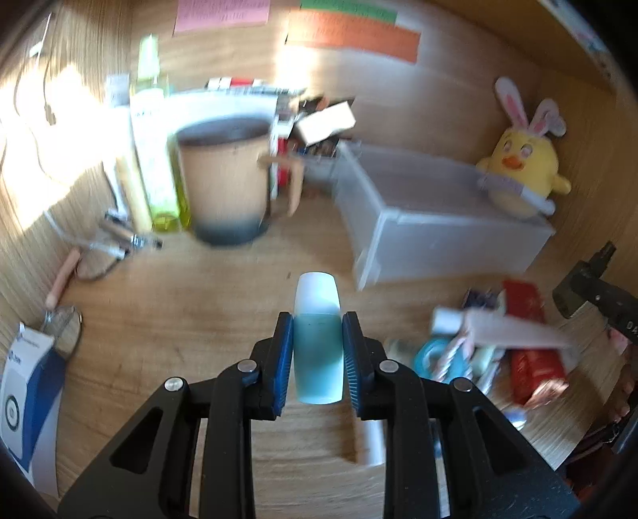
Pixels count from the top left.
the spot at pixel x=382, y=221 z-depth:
16.1 cm
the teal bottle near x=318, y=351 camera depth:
10.2 cm
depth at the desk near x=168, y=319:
16.6 cm
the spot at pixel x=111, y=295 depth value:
17.1 cm
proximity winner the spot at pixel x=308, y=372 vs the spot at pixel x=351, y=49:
The spot at pixel x=308, y=372
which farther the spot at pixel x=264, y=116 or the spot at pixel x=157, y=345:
The spot at pixel x=264, y=116
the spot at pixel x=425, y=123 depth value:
36.1 cm
